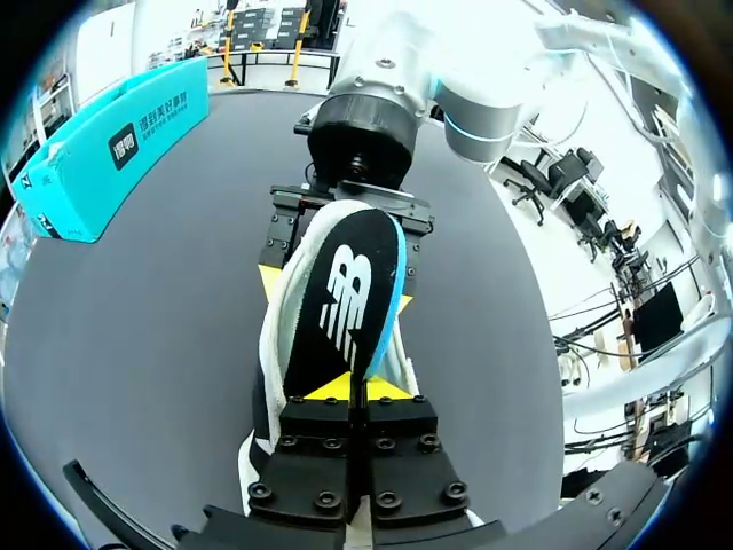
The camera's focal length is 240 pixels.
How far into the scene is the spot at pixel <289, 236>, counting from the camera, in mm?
181
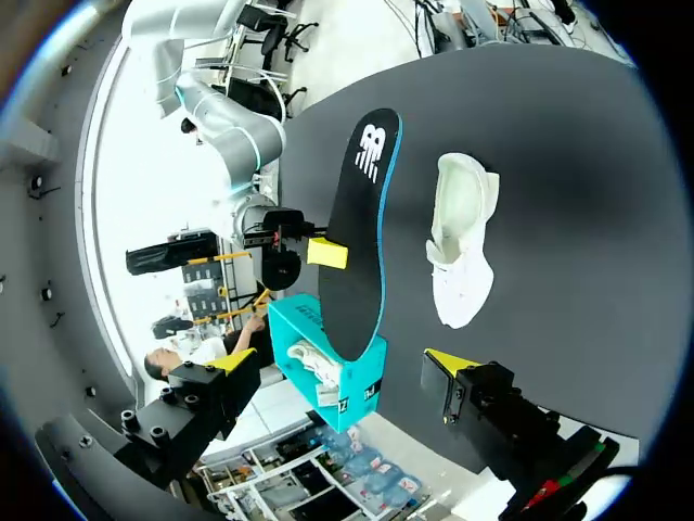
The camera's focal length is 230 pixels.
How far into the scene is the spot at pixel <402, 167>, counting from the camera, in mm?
444
